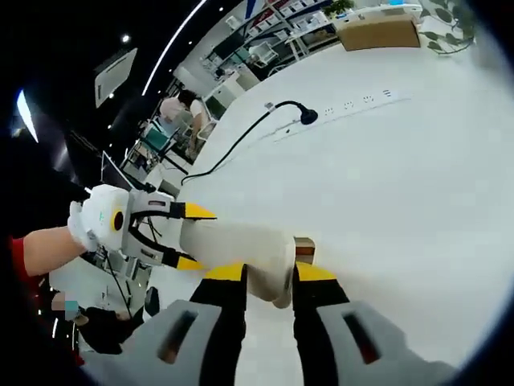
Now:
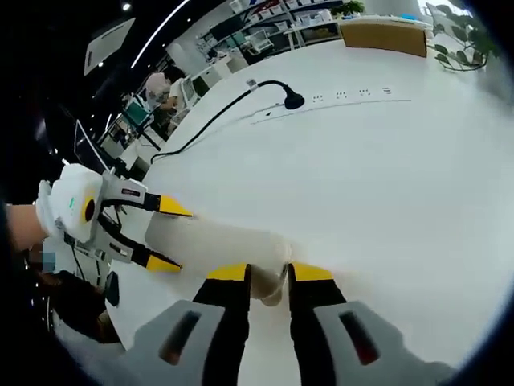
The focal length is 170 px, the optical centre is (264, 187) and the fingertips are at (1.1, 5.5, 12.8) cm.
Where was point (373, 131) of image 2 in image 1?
[378, 136]
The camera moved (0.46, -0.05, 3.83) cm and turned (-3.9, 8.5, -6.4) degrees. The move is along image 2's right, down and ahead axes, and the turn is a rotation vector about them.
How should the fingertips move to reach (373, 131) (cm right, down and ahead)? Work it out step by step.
Match in image 1: (378, 136)
Lens distortion: too large to triangulate
Depth: about 16.8 cm
Right of the camera: about 13.2 cm
Down from the camera: about -6.9 cm
Offset = (right, down, depth) - fingertips = (13.2, -6.9, 16.8) - (1.1, 5.5, 12.8) = (12.1, -12.4, 4.0) cm
Between the fingers? no
